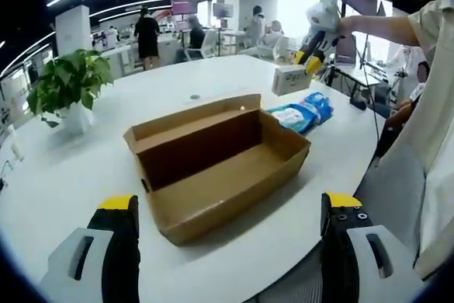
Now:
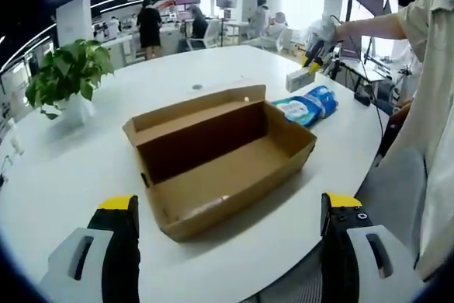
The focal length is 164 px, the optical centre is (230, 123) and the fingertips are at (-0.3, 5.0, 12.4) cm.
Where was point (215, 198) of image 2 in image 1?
[213, 203]
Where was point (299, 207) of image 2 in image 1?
[296, 210]
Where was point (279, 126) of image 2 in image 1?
[274, 133]
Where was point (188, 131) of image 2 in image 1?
[186, 140]
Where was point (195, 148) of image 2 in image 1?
[193, 156]
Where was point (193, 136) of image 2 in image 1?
[191, 144]
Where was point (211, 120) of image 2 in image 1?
[208, 129]
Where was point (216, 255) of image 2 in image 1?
[215, 257]
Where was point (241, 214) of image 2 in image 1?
[239, 218]
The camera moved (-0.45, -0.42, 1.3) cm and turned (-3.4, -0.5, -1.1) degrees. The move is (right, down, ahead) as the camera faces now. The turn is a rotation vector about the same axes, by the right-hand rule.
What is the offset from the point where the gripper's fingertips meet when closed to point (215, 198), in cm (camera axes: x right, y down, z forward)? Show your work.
Same point in image 1: (213, 203)
Lens distortion: small
Corrected for the turn = (213, 203) rotated by (3.4, 0.5, 1.1) degrees = (213, 191)
Shift in y = 191 - 198 = -7 px, too small to triangulate
Depth ~ 26.9 cm
Right of the camera ~ -2.5 cm
Down from the camera ~ 13.3 cm
From the fingertips = (right, down, depth) - fingertips = (-2.5, 13.3, 26.9) - (-0.3, 5.0, 12.4) = (-2.2, 8.3, 14.5) cm
Between the fingers? no
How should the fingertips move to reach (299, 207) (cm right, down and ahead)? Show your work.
Same point in image 1: (296, 210)
Lens distortion: too large to triangulate
Depth ~ 25.4 cm
Right of the camera ~ 12.9 cm
Down from the camera ~ 15.5 cm
From the fingertips = (right, down, depth) - fingertips = (12.9, 15.5, 25.4) - (-0.3, 5.0, 12.4) = (13.2, 10.5, 13.0) cm
Between the fingers? no
